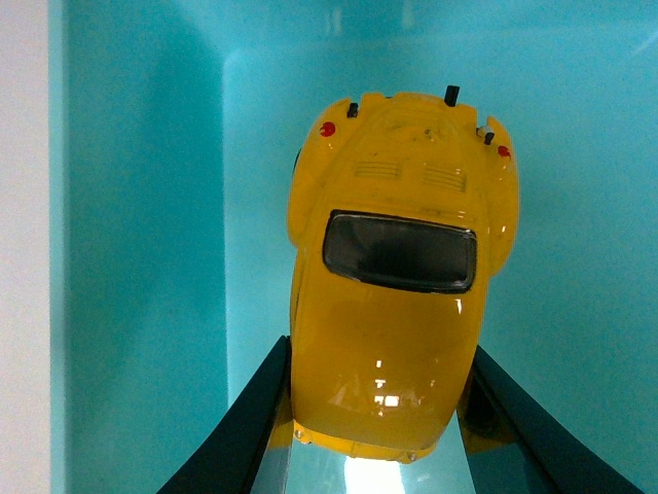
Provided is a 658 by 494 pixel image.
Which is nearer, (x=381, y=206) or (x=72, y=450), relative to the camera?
(x=381, y=206)

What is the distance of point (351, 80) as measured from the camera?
19.8cm

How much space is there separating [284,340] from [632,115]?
0.658ft

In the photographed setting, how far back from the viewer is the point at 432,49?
0.637ft

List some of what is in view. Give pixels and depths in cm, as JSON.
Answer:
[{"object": "bin floor", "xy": [257, 258], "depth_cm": 20.1}, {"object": "yellow beetle toy", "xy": [396, 268], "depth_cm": 7.2}]

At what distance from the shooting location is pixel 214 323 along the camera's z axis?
190mm

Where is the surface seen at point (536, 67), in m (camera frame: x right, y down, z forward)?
(0.098, -0.088, 0.193)

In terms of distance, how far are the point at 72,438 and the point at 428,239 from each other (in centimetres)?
10.4

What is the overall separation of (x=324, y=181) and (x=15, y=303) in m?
0.214

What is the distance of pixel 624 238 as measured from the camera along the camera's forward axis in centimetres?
18.8

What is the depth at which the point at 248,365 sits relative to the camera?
0.199 meters

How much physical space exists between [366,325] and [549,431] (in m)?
0.035

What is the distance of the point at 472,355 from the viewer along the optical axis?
75 mm

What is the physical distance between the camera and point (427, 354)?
2.88 inches

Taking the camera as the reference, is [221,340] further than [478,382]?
Yes

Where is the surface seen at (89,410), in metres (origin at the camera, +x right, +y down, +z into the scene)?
(-0.066, 0.044, 0.113)

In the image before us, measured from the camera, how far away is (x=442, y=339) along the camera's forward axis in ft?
0.238

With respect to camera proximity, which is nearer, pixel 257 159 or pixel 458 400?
pixel 458 400
